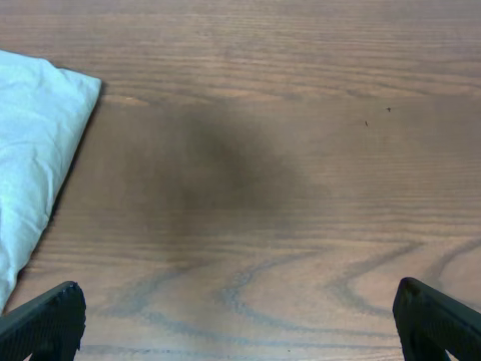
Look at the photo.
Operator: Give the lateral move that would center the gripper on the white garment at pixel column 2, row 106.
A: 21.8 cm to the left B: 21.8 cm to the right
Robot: A
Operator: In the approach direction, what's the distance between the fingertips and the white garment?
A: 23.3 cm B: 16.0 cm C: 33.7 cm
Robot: A
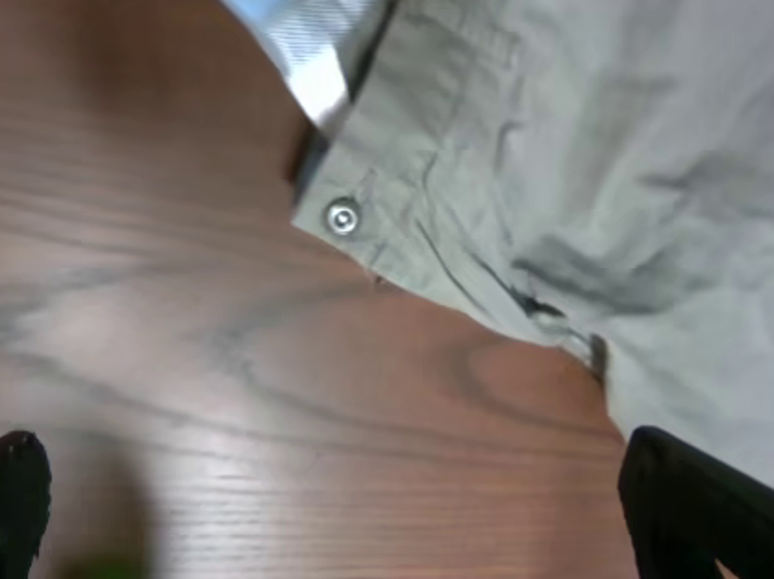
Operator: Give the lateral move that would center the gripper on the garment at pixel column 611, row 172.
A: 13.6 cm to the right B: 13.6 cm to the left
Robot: A
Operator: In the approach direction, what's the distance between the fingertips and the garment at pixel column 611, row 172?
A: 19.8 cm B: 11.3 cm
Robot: A
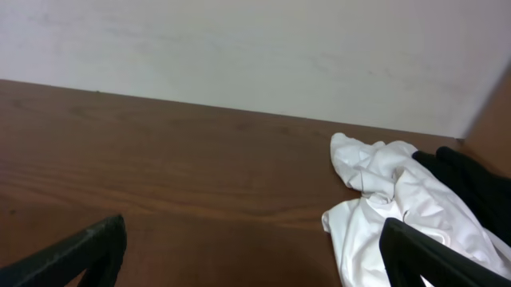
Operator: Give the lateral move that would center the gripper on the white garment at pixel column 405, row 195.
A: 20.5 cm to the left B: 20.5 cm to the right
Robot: B
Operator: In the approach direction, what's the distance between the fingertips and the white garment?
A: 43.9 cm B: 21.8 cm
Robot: B
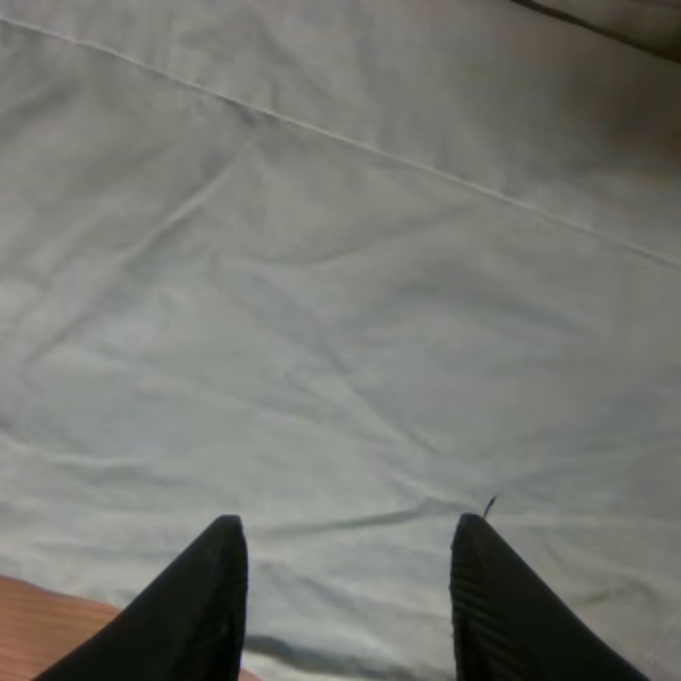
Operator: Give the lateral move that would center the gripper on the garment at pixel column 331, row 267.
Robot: 0.7 cm to the left.
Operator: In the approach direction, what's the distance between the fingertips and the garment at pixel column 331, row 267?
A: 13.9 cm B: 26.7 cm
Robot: A
